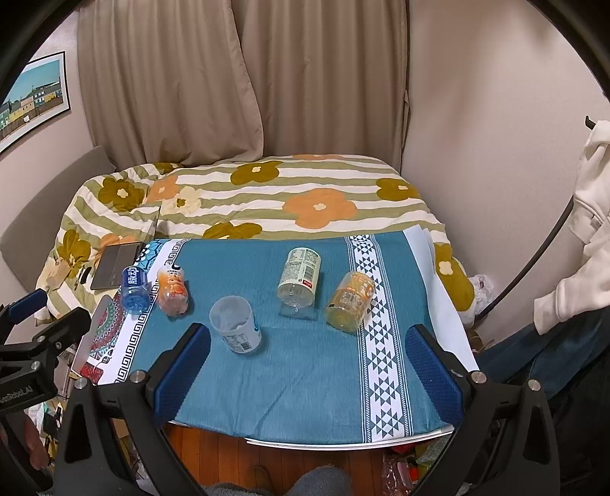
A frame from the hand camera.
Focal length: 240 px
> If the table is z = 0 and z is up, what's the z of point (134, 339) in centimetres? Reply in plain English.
Its height is 0.0 centimeters.
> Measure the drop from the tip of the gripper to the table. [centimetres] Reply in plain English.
The tips are 21.8 centimeters up.
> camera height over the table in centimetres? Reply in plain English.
It's 33.6 centimeters up.
